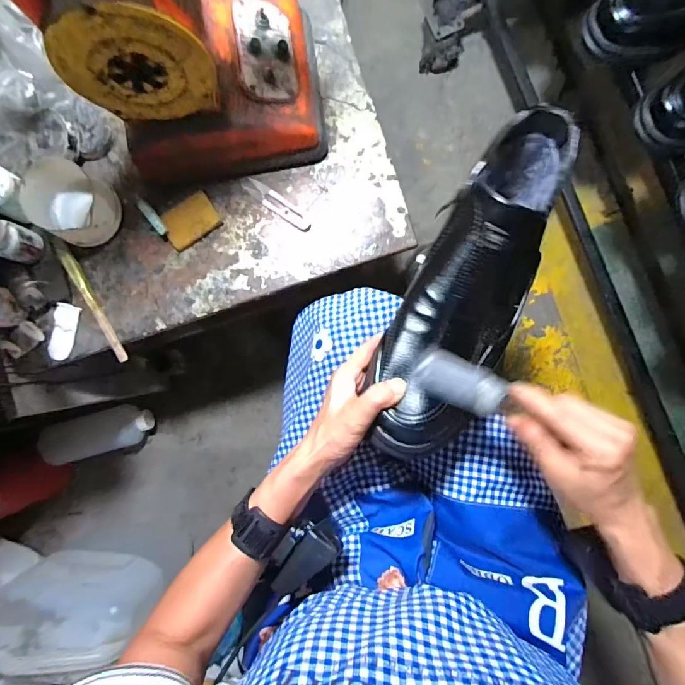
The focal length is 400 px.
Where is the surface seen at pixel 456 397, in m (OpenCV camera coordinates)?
(0.086, 0.041, 0.300)

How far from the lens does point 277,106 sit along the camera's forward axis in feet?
1.484

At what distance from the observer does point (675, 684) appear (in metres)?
0.292

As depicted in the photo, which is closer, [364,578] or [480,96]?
[364,578]

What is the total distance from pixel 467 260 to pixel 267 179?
1.098 feet

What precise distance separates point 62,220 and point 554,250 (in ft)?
3.001

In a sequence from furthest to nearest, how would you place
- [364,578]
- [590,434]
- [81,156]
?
1. [81,156]
2. [364,578]
3. [590,434]

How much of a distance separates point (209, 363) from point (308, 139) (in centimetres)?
56.8

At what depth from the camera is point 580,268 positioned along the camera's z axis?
2.937 ft

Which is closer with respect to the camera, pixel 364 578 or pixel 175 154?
pixel 364 578

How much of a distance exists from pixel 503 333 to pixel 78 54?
42.3 cm

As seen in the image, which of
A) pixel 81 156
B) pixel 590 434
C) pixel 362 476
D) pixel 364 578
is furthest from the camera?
pixel 81 156

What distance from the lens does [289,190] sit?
52.1 centimetres

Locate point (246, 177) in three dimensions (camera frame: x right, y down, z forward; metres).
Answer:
(-0.125, -0.215, 0.520)

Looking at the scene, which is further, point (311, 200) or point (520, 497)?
point (311, 200)

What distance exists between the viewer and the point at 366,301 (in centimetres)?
46.9

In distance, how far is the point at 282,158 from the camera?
49.1 cm

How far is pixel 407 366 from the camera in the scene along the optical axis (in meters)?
0.318

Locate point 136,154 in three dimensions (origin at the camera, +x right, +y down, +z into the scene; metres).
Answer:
(-0.242, -0.221, 0.470)

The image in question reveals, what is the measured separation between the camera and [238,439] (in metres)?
0.895

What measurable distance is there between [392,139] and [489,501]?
792 mm

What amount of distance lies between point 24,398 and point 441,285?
1.831 ft

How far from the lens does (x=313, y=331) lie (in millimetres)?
493
